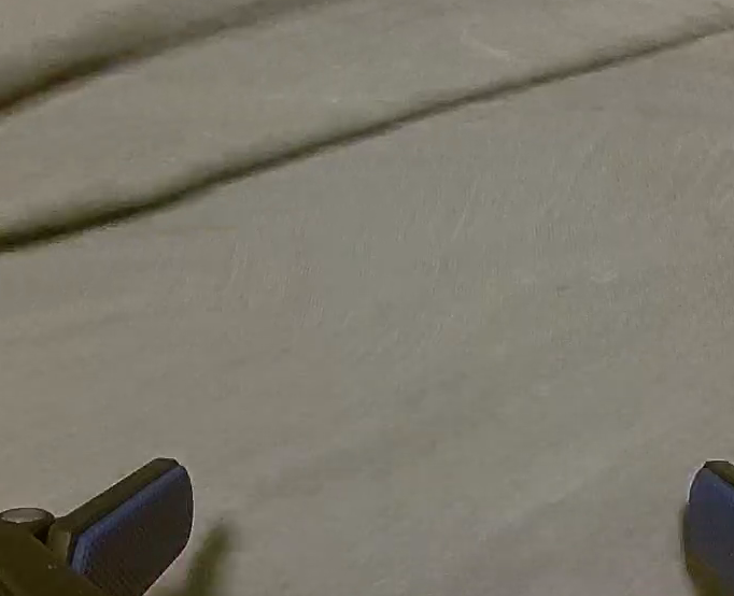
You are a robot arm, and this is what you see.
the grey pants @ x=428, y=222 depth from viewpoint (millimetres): 228
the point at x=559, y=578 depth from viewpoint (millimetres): 165
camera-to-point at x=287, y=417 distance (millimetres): 197
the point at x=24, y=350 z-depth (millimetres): 220
